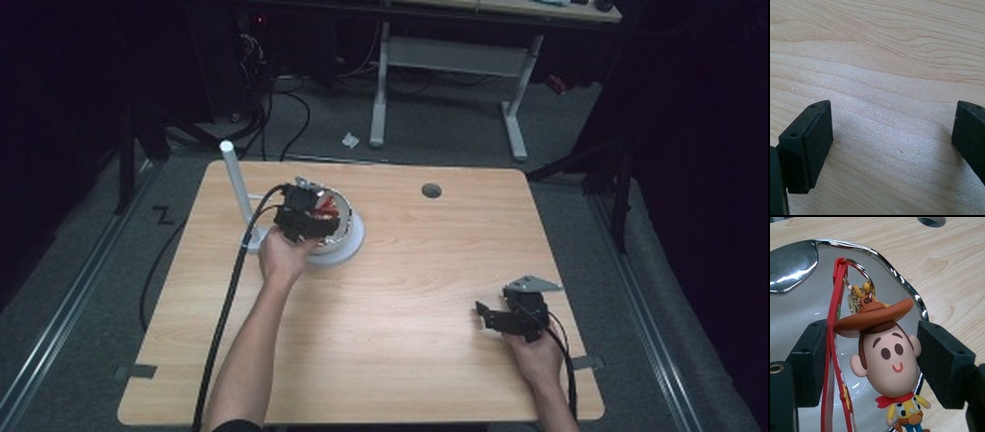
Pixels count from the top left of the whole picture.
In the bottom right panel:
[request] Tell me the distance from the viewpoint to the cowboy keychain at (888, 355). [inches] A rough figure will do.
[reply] 3in
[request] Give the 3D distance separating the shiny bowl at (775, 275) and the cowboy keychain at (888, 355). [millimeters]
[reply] 65mm
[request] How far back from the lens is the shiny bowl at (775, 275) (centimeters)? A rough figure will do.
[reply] 9cm
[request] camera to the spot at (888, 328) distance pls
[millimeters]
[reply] 90mm
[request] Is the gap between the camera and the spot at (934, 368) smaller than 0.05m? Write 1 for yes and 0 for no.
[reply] 0
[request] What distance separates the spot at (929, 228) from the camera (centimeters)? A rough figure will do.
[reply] 32cm
